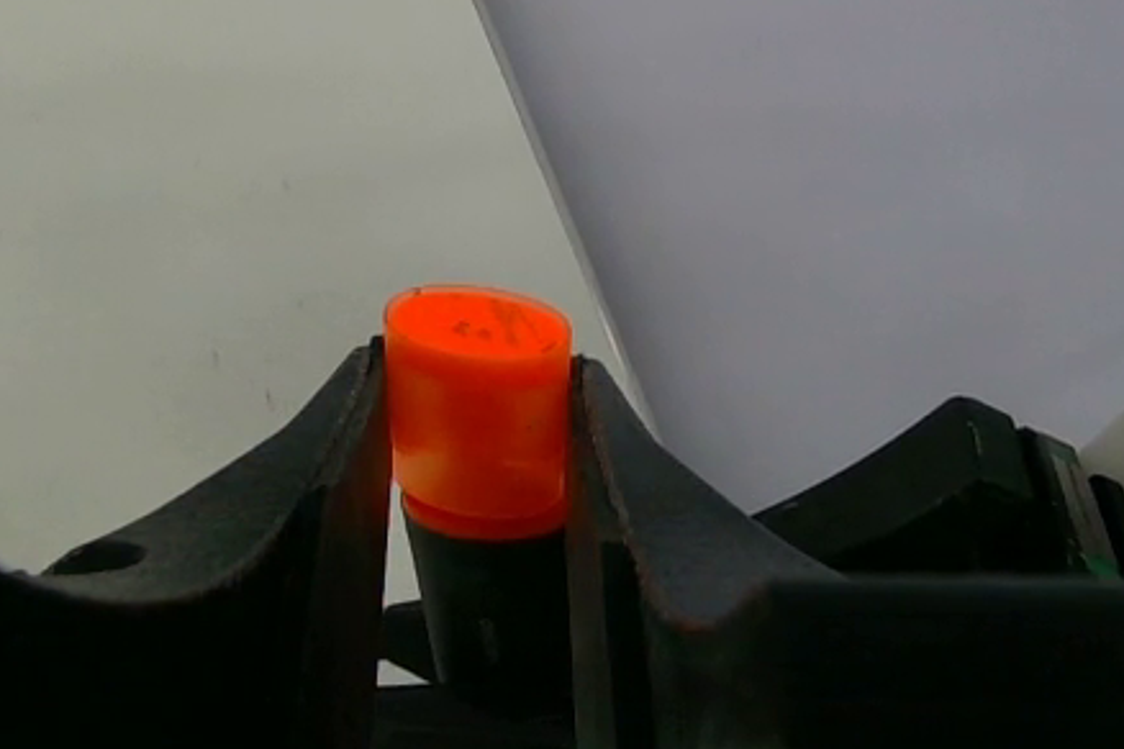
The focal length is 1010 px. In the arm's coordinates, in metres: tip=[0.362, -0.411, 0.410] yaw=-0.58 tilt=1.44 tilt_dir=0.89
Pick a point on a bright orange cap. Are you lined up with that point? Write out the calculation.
Bright orange cap: pixel (476, 406)
Going straight down, the gripper lands at: (487, 377)
Offset right in the picture ≈ -0.008 m
Offset up in the picture ≈ -0.009 m
Picture right, in the arm's axes = (cos(yaw), sin(yaw)) = (cos(-0.58), sin(-0.58)) = (0.836, -0.548)
Picture up, in the arm's axes = (-sin(yaw), cos(yaw)) = (0.548, 0.836)
Move = offset right × picture right + offset up × picture up = -0.008 × (0.836, -0.548) + (-0.009) × (0.548, 0.836) = (-0.012, -0.003) m
New position = tip + move = (0.362, -0.411) + (-0.012, -0.003) = (0.350, -0.414) m
Length of the move = √((-0.012)² + (-0.003)²) = 0.012 m
Lined up (within 0.02 m)? 0.012 < 0.02, so yes
